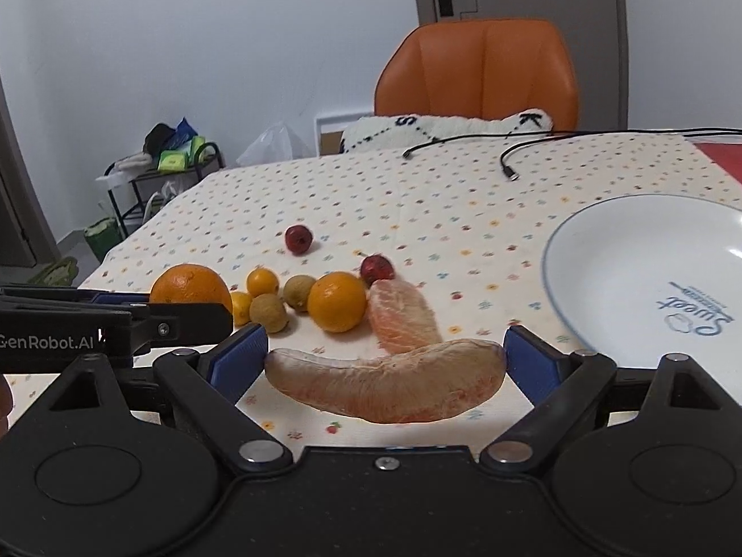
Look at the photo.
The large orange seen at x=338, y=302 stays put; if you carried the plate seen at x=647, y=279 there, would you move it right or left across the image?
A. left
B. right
A
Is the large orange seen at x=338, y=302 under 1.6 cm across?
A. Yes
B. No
B
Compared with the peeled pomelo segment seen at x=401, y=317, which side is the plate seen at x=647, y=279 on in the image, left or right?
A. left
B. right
B
